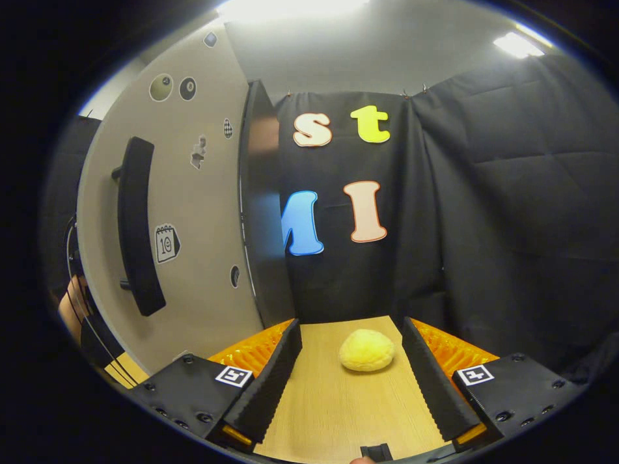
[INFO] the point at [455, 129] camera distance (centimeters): 59
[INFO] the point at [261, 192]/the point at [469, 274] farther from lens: point at [469, 274]
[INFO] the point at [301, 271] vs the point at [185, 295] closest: point at [185, 295]
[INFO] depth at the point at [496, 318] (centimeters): 45
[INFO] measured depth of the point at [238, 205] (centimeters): 39
